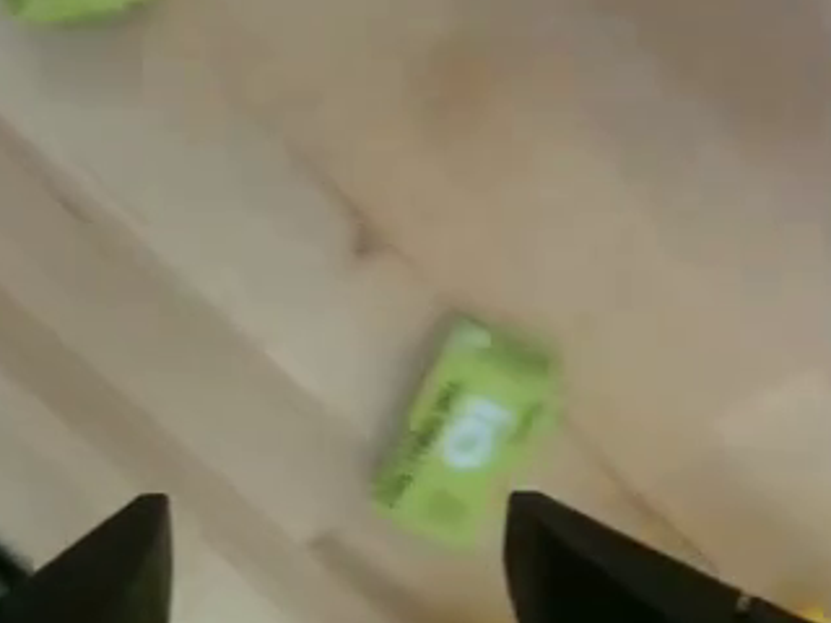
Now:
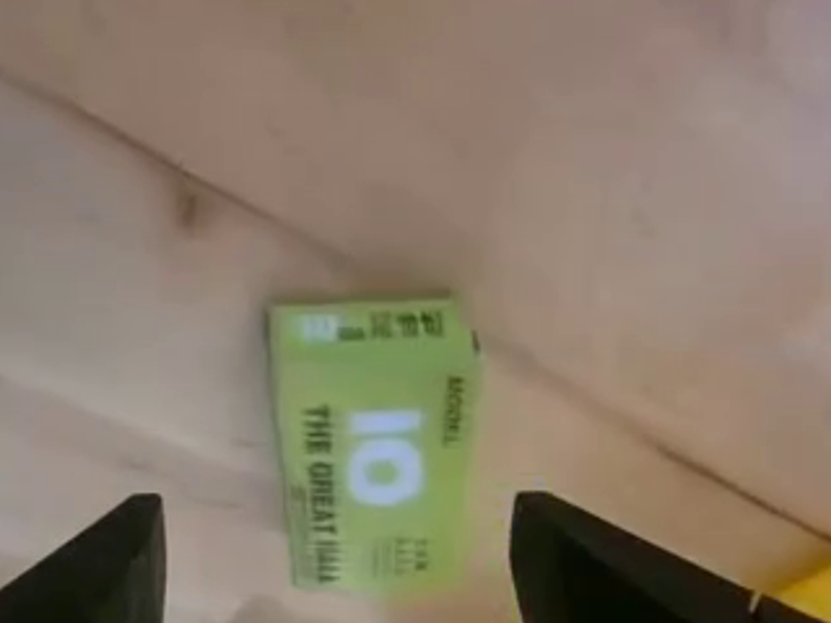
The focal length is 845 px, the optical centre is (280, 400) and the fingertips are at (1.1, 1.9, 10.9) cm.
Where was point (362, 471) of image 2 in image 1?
[456, 436]
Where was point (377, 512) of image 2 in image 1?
[448, 469]
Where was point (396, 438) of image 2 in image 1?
[487, 424]
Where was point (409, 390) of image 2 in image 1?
[509, 398]
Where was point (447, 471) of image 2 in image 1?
[503, 459]
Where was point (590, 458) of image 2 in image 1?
[582, 484]
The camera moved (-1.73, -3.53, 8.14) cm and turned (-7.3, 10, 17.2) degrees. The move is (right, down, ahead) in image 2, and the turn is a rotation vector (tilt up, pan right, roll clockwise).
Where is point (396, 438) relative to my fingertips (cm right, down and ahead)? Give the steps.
In image 1: (487, 424)
Lens distortion: small
Corrected for the turn = (487, 424) rotated by (7.3, -10, -17.2) degrees = (321, 279)
Disparity in y = 279 − 438 = -159 px
Pixels from centre = 279 − 400 = -121 px
Depth = (focal length × move down − pixels from centre × move ahead) / disparity = (845 × (-3.53) − (-121) × 8.14) / (-159) = (-2982.85 − (-984.94)) / (-159) = -1997.91 / (-159) = 12.6 cm
Right of the camera = (x − centre x) × depth / focal length = (396 − 280) × 12.6 / 845 = 1.7 cm
Down from the camera = (y − centre y) × depth / focal length = (438 − 400) × 12.6 / 845 = 0.6 cm
From the fingertips = (right, down, depth) − fingertips = (1.7, 0.6, 12.6) − (1.1, 1.9, 10.9) = (0.6, -1.3, 1.7) cm
If I closed now, would that point be between the fingertips? no
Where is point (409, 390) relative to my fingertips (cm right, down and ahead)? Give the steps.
In image 1: (509, 398)
Lens distortion: small
Corrected for the turn = (509, 398) rotated by (7.3, -10, -17.2) degrees = (334, 248)
Disparity in y = 248 − 390 = -142 px
Pixels from centre = 248 − 400 = -152 px
Depth = (focal length × move down − pixels from centre × move ahead) / disparity = (845 × (-3.53) − (-152) × 8.14) / (-142) = (-2982.85 − (-1237.28)) / (-142) = -1745.57 / (-142) = 12.3 cm
Right of the camera = (x − centre x) × depth / focal length = (409 − 280) × 12.3 / 845 = 1.9 cm
Down from the camera = (y − centre y) × depth / focal length = (390 − 400) × 12.3 / 845 = -0.1 cm
From the fingertips = (right, down, depth) − fingertips = (1.9, -0.1, 12.3) − (1.1, 1.9, 10.9) = (0.8, -2.0, 1.4) cm
If I closed now, would that point be between the fingertips? no
